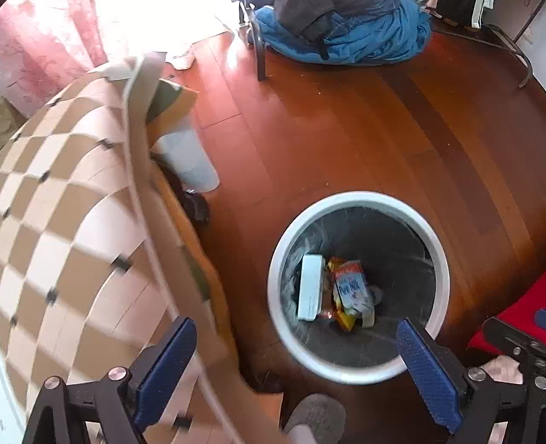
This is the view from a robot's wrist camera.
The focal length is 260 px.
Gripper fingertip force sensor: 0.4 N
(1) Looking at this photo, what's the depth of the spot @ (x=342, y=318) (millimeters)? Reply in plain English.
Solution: Maybe 459 mm.
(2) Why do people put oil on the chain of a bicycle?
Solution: Oil cuts down friction and helps keep the chain from wearing out and rusting.
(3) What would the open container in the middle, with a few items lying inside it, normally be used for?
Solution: Holding trash
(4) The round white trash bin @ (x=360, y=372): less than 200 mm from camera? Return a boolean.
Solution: False
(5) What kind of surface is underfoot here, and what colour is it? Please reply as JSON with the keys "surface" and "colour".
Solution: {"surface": "wooden floor", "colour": "reddish brown"}
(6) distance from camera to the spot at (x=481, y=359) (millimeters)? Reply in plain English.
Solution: It's about 470 mm away.
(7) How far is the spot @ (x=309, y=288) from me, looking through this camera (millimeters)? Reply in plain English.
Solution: Maybe 443 mm.
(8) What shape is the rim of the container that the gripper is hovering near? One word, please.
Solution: Round
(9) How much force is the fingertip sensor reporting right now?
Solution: 0.4 N
